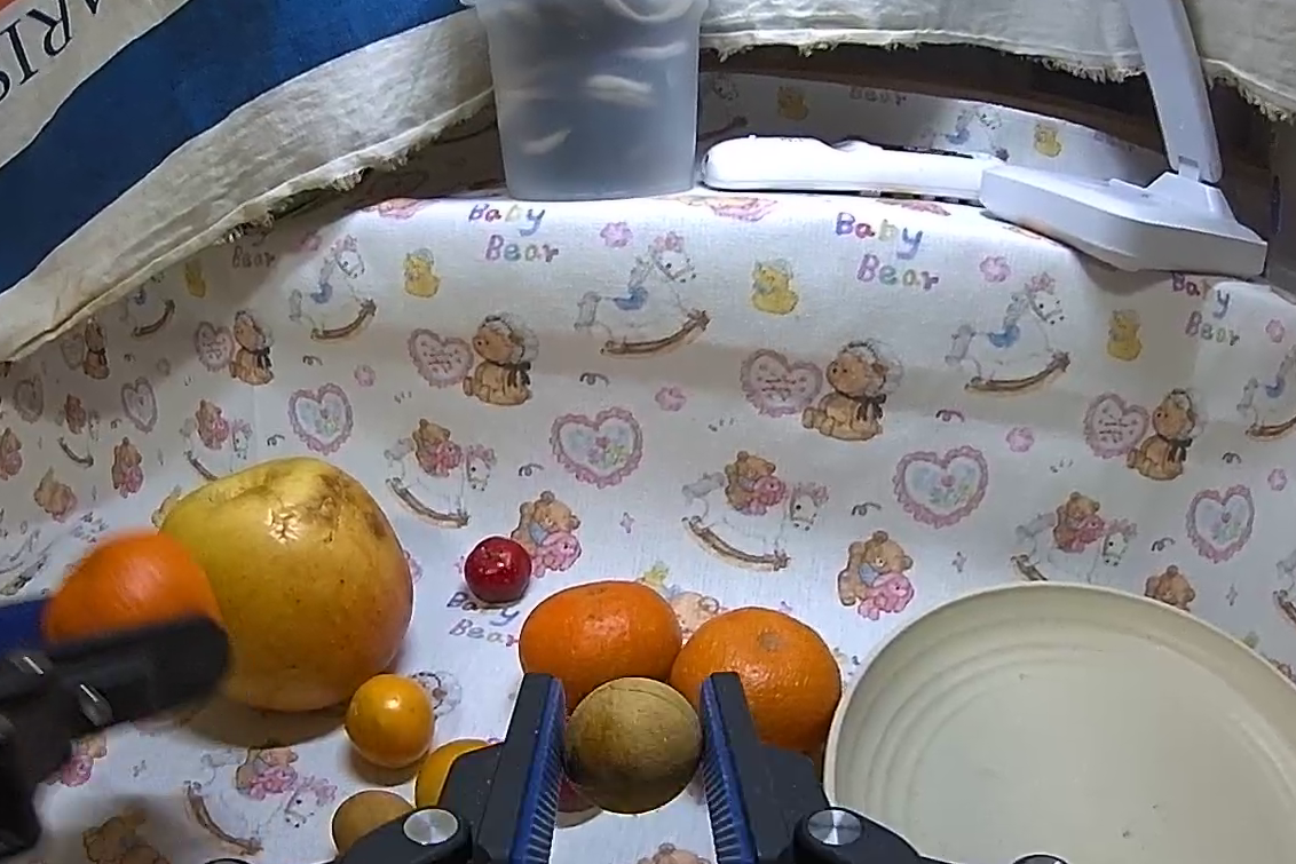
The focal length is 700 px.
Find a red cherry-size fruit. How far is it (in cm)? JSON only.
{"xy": [498, 567], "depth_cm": 26.6}
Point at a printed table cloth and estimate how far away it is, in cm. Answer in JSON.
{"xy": [976, 450], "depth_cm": 23.7}
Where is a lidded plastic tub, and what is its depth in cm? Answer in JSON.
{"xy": [592, 72], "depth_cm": 21.7}
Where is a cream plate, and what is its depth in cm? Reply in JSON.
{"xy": [1107, 827], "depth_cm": 15.8}
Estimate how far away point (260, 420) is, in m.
0.305
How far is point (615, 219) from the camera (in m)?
0.232
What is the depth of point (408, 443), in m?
0.295
